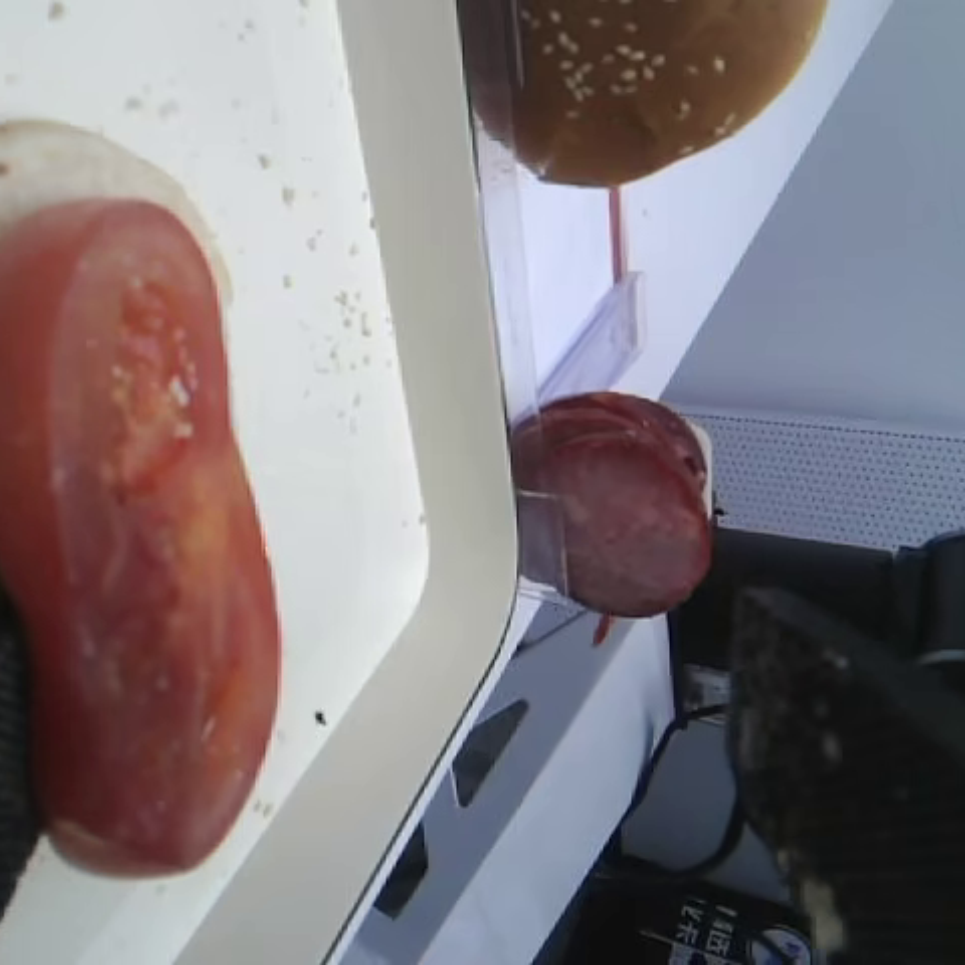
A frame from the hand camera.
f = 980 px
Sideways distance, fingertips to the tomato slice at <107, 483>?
1.3 inches left to line up with the tomato slice at <107, 483>.
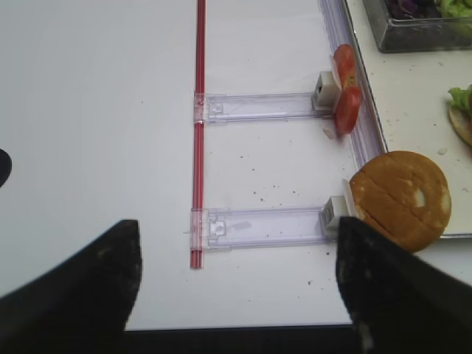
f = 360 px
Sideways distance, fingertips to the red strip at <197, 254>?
1.4 inches left to line up with the red strip at <197, 254>.
